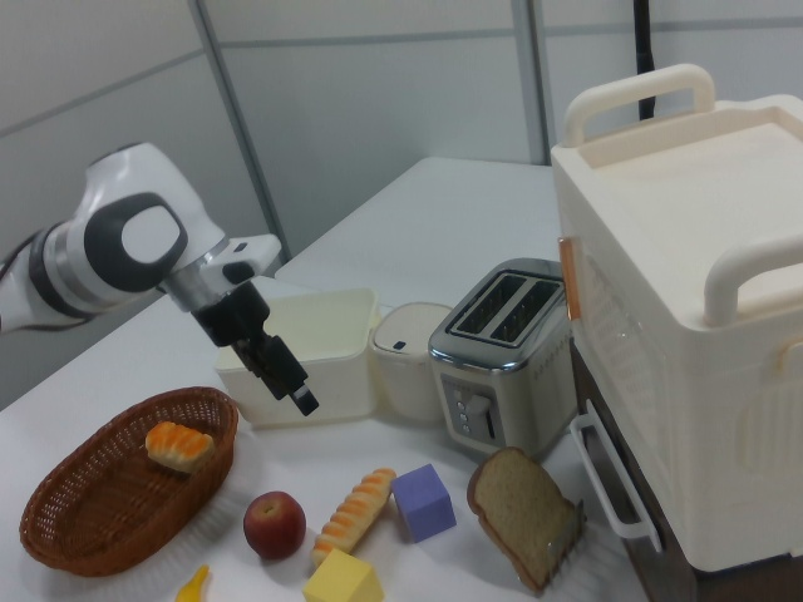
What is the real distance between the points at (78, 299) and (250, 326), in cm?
18.2
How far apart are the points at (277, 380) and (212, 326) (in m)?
0.09
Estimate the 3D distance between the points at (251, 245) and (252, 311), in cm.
7.6
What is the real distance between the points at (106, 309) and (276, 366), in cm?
18.3
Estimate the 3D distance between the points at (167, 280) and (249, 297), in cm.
8.8
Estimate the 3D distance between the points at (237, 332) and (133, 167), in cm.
20.4
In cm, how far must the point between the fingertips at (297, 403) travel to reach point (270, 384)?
5.0
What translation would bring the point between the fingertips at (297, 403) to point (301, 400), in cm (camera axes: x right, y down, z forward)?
1.2, -1.1, -5.9
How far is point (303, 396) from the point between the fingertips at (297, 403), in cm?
6.2
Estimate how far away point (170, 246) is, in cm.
74.2
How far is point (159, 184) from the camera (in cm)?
77.3
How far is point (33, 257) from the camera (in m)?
0.74
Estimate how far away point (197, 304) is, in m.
0.81
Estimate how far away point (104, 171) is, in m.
0.75
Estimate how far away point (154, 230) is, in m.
0.73
